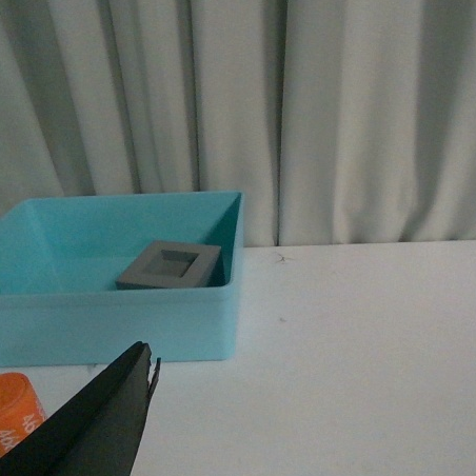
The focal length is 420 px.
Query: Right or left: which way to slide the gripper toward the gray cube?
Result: left
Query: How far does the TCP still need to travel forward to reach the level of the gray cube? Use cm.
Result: 34.0
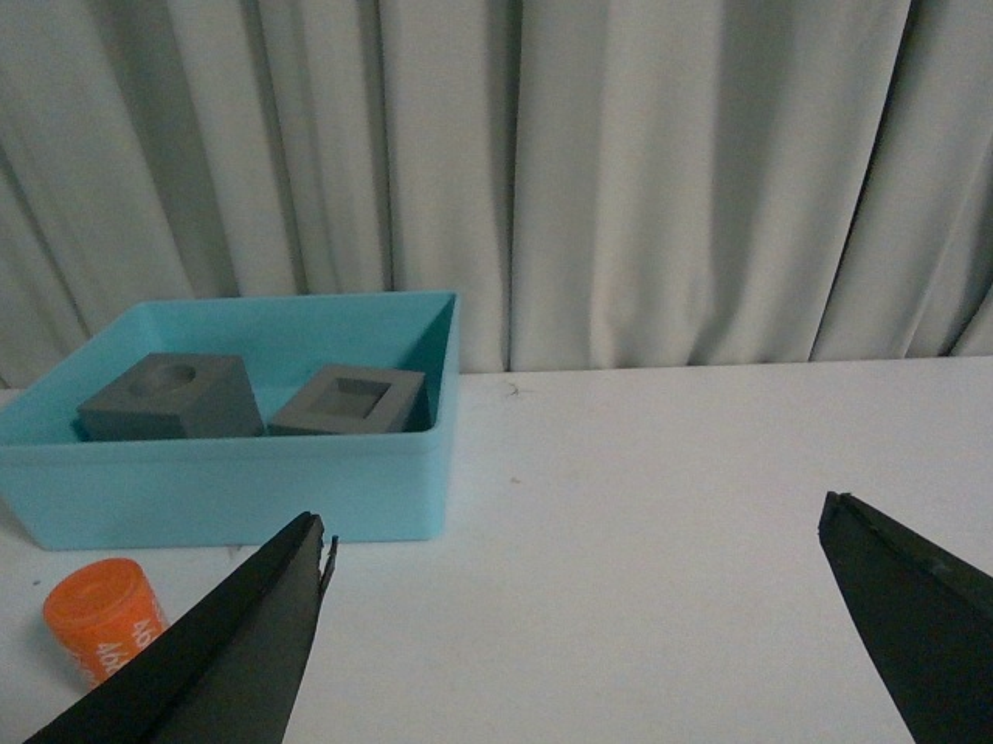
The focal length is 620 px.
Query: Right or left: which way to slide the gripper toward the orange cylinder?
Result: left
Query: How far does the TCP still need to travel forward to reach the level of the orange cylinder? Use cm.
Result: 13.0
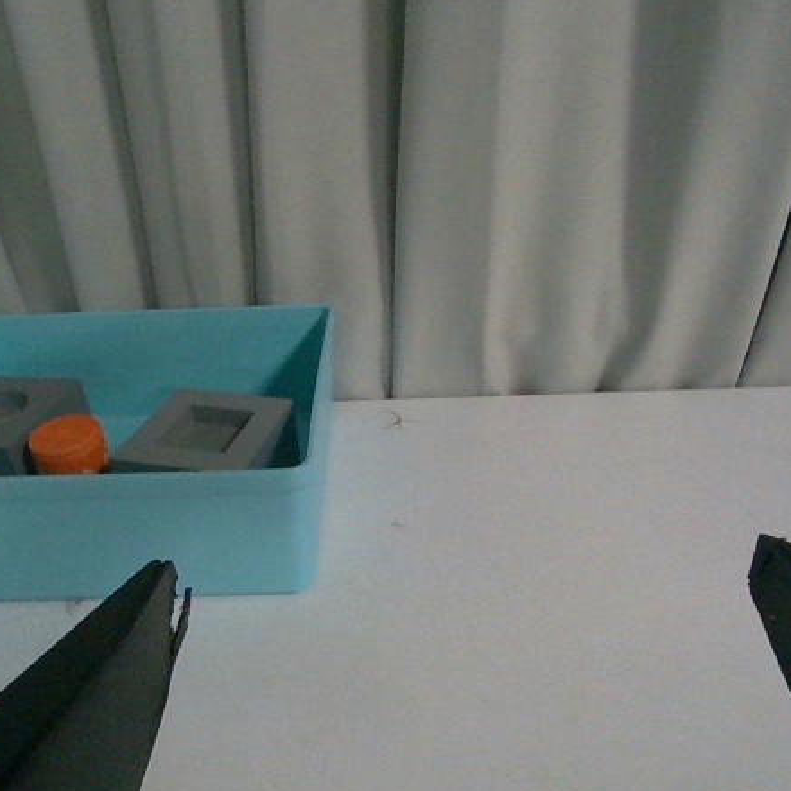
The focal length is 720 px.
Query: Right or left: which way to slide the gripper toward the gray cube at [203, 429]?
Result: left
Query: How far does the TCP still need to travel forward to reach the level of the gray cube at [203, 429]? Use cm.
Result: 33.7
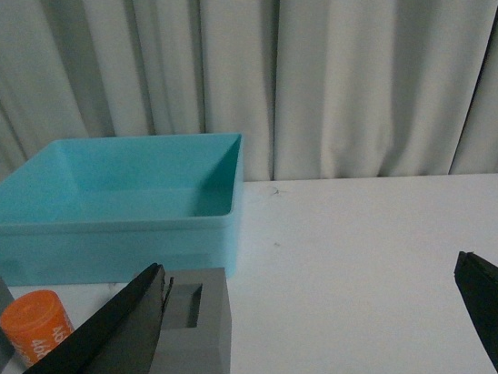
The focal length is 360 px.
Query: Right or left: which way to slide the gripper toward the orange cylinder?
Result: left
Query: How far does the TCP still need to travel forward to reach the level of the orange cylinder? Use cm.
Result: 12.9
